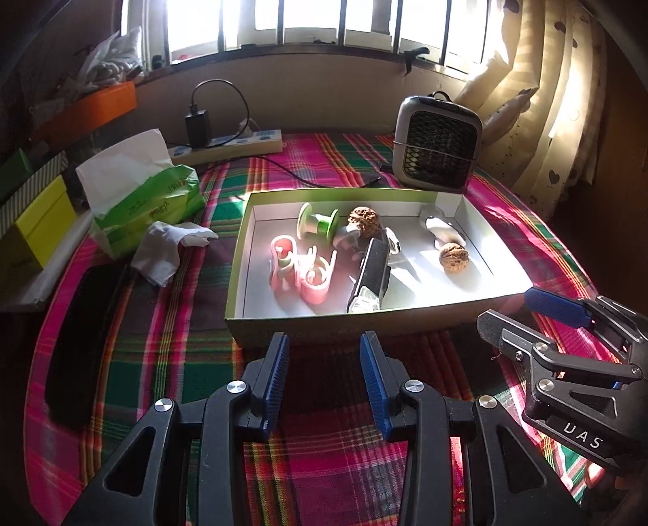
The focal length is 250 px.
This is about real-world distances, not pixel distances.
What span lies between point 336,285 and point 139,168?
25.5cm

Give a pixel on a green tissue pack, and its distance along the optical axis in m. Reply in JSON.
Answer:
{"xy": [150, 202], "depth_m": 0.221}

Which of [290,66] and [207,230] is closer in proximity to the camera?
[207,230]

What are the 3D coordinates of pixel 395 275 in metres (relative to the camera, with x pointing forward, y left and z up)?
(0.209, -0.062, 0.000)

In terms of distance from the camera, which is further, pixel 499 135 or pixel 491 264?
pixel 499 135

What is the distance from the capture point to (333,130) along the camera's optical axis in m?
0.520

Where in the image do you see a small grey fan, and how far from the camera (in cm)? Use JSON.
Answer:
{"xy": [435, 142], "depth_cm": 26.6}

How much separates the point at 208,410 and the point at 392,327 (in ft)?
0.405

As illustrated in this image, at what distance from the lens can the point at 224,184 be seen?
316 millimetres

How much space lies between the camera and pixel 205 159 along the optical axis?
373 mm

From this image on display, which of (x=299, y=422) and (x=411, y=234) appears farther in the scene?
(x=411, y=234)

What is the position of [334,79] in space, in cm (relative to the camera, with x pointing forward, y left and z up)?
(44.9, -2.6, 45.5)

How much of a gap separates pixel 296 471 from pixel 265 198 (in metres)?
0.229

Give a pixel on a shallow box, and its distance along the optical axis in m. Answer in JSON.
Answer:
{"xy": [308, 324], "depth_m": 0.140}

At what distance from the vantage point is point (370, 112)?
51.9 cm

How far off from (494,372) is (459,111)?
0.971 feet

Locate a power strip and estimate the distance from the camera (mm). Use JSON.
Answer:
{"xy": [227, 146], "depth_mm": 370}

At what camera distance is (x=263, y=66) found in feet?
1.315

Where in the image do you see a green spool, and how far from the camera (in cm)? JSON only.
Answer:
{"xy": [318, 223], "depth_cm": 21.6}

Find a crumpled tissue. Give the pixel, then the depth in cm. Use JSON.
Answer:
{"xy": [170, 247], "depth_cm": 19.1}

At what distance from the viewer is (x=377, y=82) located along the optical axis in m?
0.462

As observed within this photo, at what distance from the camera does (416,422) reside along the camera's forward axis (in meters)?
0.062

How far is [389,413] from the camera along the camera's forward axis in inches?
2.69
